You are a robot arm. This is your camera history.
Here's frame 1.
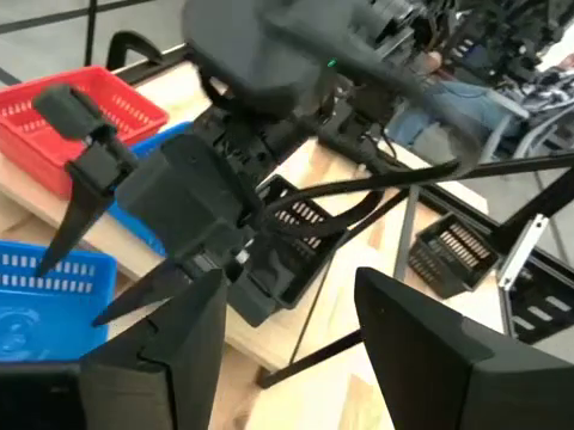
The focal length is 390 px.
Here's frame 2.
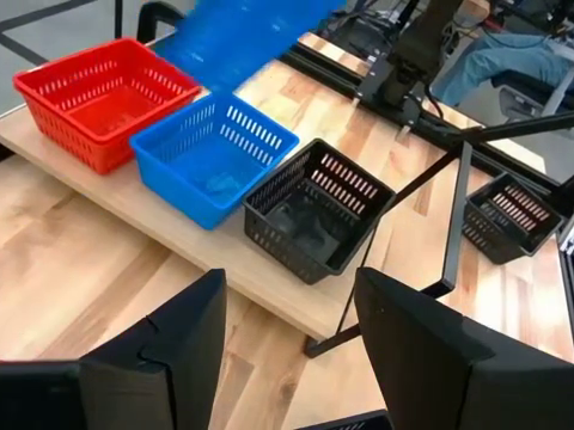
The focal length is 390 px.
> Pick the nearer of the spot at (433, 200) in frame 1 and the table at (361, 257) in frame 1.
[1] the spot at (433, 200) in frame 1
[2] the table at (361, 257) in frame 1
2
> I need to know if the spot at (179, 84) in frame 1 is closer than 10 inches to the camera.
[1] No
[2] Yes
1
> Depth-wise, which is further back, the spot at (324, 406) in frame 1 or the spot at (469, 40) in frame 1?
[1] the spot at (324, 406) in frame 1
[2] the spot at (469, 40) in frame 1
2
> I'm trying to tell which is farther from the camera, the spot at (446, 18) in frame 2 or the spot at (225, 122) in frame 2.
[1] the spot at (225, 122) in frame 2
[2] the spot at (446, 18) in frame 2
2
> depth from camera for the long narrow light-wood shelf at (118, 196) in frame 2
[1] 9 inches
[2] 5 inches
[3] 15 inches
3
